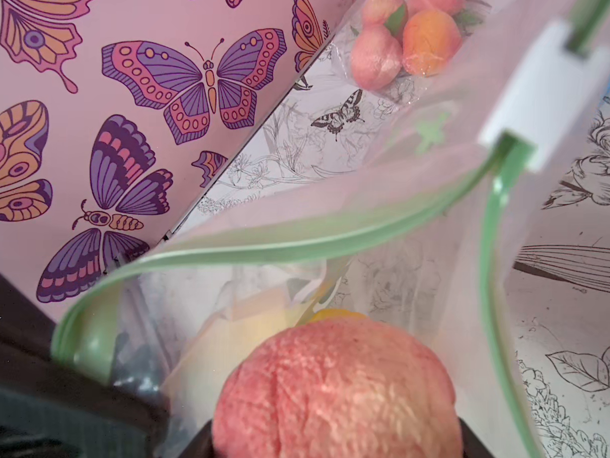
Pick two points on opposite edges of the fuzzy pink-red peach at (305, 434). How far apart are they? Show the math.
Actual size ≈ 5.7 cm
Opposite edges: (212, 434), (462, 434)
Size in the image = 462 - 212 = 250 px
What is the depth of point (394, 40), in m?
0.428
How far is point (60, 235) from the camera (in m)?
0.544
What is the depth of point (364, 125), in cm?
46.6
